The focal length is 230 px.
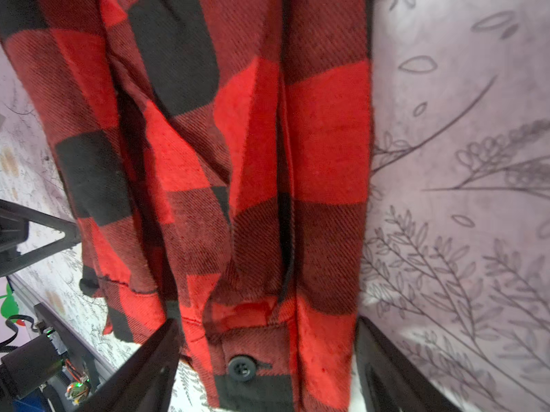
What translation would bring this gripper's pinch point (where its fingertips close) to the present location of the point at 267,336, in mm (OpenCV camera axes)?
(1, 2, 0)

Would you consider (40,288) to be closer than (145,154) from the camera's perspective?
No

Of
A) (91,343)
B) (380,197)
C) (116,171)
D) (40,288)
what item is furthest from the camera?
(40,288)

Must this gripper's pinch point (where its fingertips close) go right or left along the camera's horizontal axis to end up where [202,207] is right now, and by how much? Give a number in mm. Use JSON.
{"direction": "left", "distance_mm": 27}

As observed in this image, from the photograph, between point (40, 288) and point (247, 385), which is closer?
point (247, 385)

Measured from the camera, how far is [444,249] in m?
0.076

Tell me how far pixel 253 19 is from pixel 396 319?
108mm

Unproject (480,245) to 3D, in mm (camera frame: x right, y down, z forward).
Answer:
(61, 11, 72)

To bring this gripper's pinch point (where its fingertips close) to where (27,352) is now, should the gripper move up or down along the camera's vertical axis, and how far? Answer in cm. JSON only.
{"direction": "down", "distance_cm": 14.3}

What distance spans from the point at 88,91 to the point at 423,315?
15.6cm

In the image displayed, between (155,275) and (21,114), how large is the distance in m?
0.253

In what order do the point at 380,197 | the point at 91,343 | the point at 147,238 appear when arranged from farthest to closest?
the point at 91,343 → the point at 147,238 → the point at 380,197

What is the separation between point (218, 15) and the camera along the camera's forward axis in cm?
7.2

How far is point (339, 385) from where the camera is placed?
0.096 metres

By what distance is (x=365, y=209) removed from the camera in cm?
8.2

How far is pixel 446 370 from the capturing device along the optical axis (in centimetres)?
8.7

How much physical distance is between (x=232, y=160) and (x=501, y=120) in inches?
2.97

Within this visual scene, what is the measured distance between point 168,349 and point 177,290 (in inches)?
1.71

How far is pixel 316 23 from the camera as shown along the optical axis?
2.60 inches

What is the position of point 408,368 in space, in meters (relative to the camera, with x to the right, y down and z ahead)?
(0.038, 0.044, 0.069)

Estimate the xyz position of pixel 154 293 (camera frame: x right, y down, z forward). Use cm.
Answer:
(-6.5, 4.4, 12.4)

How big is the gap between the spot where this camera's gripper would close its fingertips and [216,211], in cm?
5.1

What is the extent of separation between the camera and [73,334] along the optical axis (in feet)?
1.133

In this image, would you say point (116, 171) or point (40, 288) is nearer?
point (116, 171)

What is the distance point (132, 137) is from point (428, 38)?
0.123 meters

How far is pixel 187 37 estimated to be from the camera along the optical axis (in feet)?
0.274

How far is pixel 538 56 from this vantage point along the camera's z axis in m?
0.056
